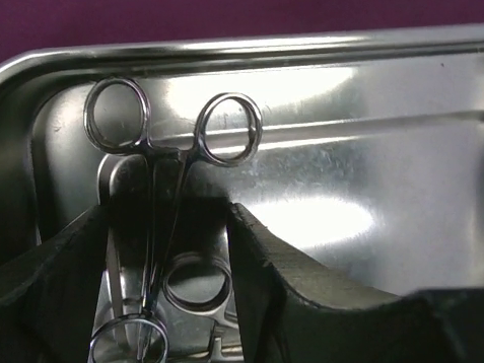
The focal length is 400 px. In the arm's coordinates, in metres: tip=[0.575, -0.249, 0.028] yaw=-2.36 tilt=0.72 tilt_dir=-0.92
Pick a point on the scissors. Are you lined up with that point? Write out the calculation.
Scissors: pixel (141, 145)
Spot straight below the gripper: (168, 207)
Offset right in the picture ≈ -0.009 m
Offset up in the picture ≈ 0.023 m
Picture right, in the arm's axes = (cos(yaw), sin(yaw)) = (cos(-2.36), sin(-2.36)) = (-0.710, -0.704)
Picture up, in the arm's axes = (-sin(yaw), cos(yaw)) = (0.704, -0.710)
Move = offset right · picture right + offset up · picture up = -0.009 · (-0.710, -0.704) + 0.023 · (0.704, -0.710) = (0.023, -0.010) m
Target = tip + move = (0.575, -0.249) + (0.023, -0.010) = (0.598, -0.259) m
Length of the move = √(0.023² + (-0.010)²) = 0.025 m
Lined up (within 0.02 m)? 0.025 ≥ 0.02, so no
